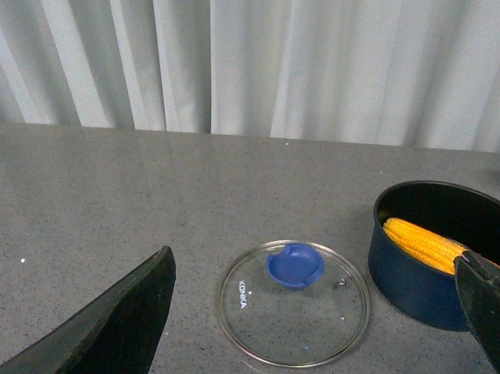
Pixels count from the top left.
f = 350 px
Would 'it's to the right of the corn at pixel (431, 248)' be a correct hint for locating the lid at pixel (294, 300) in this photo?
no
Along the image's horizontal, which way should someone push the lid at pixel (294, 300) to move it toward the corn at pixel (431, 248), right or left?
right
